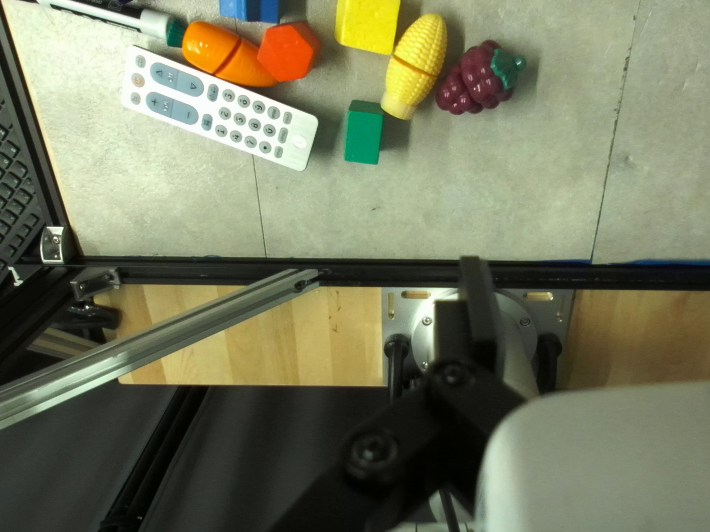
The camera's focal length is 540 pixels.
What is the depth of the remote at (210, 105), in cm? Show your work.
Physical size ≈ 14.9 cm
Edge pixels: (125, 74), (312, 144)
Apparent size = sqrt((312 - 125)^2 + (144 - 74)^2) = 200 px
Distance from the camera = focal length * physical size / apparent size = 540 * 14.9 / 200 = 40.2 cm
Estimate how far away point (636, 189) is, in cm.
47.7
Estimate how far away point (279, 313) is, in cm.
54.2
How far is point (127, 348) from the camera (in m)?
0.384
